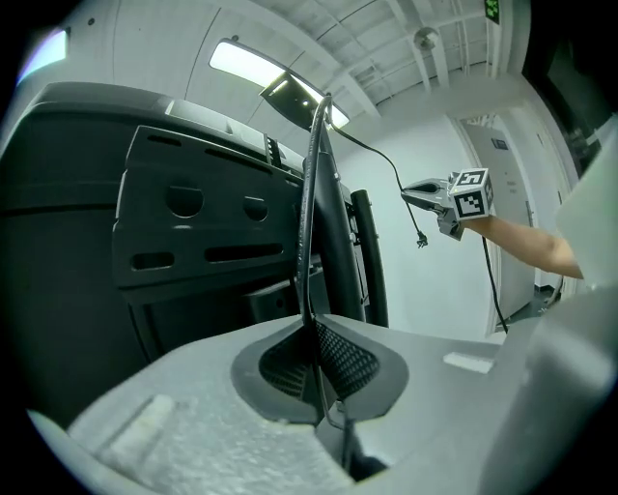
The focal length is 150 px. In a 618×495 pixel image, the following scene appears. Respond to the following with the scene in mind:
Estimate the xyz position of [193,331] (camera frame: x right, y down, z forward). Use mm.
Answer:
(-128, 93, 119)

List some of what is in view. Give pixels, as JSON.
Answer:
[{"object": "plug", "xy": [422, 241]}, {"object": "cable", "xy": [307, 214]}]

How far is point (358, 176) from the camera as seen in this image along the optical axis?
149.9cm

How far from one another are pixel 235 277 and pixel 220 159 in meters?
0.108

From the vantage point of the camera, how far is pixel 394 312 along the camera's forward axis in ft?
4.433

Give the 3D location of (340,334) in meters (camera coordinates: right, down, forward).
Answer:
(0.018, 0.054, 0.080)

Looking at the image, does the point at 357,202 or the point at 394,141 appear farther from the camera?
the point at 394,141

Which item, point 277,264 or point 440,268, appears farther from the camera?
point 440,268

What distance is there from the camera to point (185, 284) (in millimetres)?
79

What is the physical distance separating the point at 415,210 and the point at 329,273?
1.369m

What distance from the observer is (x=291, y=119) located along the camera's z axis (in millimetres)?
406

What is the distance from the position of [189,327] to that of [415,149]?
5.711 ft

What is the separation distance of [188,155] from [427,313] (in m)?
1.760

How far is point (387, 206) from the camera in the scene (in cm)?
132.5

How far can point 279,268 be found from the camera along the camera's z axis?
15.8 cm

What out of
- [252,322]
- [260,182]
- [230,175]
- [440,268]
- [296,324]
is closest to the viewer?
[296,324]

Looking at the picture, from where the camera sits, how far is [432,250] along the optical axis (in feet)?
3.537

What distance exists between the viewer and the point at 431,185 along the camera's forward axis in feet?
0.903
